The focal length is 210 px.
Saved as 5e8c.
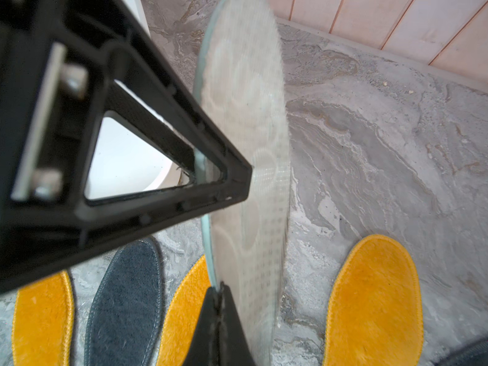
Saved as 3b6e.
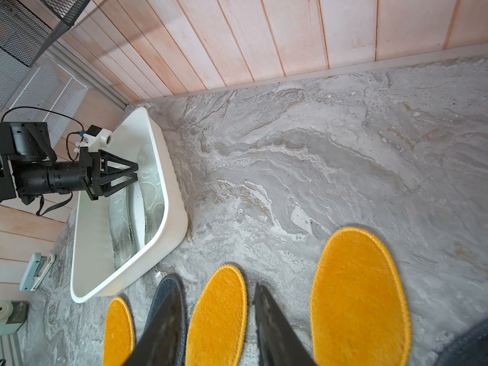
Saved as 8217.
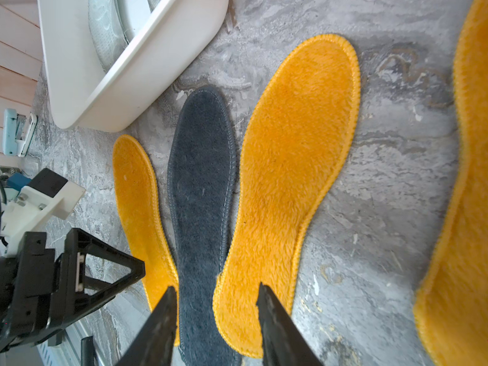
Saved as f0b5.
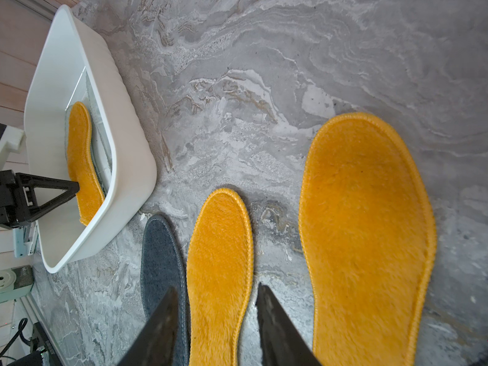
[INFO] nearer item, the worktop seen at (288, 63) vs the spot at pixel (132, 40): The worktop seen at (288, 63).
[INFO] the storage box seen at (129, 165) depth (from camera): 8.4 inches.
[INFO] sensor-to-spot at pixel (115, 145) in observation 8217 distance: 10.5 inches.
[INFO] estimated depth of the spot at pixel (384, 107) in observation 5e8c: 11.3 inches.
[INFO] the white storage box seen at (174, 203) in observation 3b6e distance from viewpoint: 12.6 inches.
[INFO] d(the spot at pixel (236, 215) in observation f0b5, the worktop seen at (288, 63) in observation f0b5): 5.6 inches.
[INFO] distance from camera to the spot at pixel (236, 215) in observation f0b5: 8.1 inches.
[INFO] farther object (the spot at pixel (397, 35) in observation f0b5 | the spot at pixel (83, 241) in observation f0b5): The spot at pixel (83, 241) in observation f0b5.
